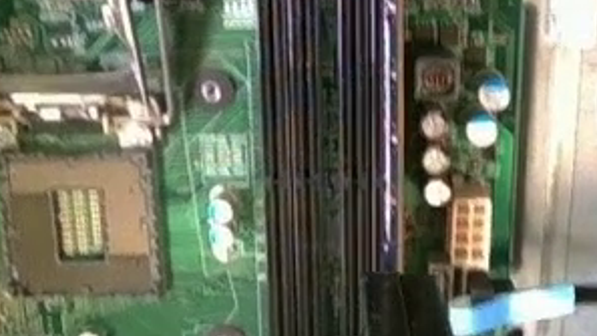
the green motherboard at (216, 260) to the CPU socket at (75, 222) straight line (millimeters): 40
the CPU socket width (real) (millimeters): 41
